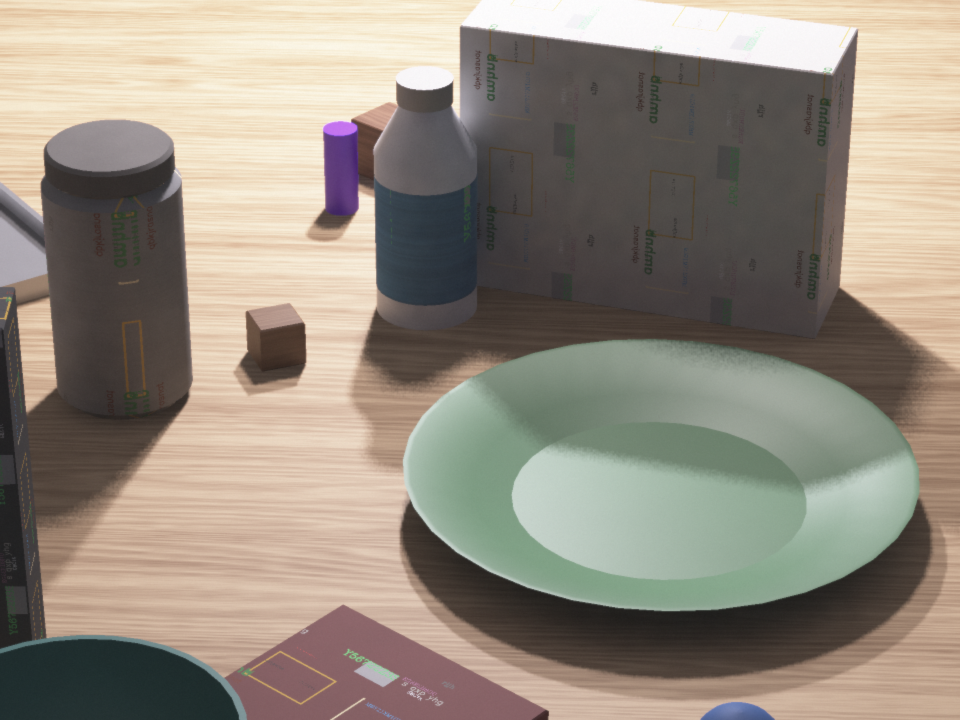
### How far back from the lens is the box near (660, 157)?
I'd estimate 1.49 meters.

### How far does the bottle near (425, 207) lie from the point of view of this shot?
It's roughly 1.49 meters from the lens.

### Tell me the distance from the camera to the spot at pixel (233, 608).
1.30 meters.

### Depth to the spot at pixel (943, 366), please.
Depth: 1.49 meters.

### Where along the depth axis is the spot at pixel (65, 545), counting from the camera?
1.34 meters or so.

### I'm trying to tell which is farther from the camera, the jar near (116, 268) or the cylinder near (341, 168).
Farther: the cylinder

